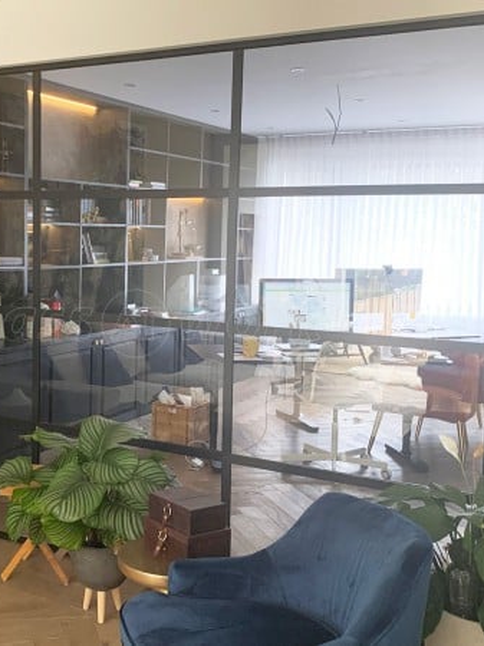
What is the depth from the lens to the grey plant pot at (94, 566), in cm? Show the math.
Opposite edges: (72, 568), (120, 569)
Actual span across the view ≈ 19.5 cm
Apparent span = √((120 - 72)² + (569 - 568)²) = 48 px
Focal length ≈ 880 px
Distance from the camera = focal length · actual span / apparent span = 880 · 19.5 / 48 = 357.5 cm
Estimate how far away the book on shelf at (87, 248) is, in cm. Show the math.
Opposite edges: (85, 232), (89, 264)
Actual span across the view ≈ 15.2 cm
Apparent span = √((89 - 85)² + (264 - 232)²) = 32 px
Distance from the camera = focal length · actual span / apparent span = 880 · 15.2 / 32 = 418.0 cm
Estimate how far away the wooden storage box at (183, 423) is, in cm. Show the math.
Opposite edges: (150, 423), (209, 423)
Actual span across the view ≈ 26.9 cm
Apparent span = 209 - 150 = 59 px
Distance from the camera = focal length · actual span / apparent span = 880 · 26.9 / 59 = 401.2 cm
